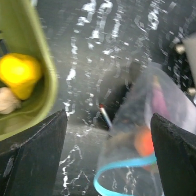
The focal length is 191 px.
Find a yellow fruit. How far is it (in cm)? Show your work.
Pixel: (18, 72)
Edge pixels: (4, 55), (34, 87)
Size in the image = √((34 − 4)² + (87 − 55)²) = 44 px
True size ≈ 7.4 cm
Depth = focal length × true size ÷ size in the image = 191 × 7.4 ÷ 44 = 32.1 cm
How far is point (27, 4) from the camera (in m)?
0.246
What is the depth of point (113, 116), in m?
0.487
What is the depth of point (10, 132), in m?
0.263
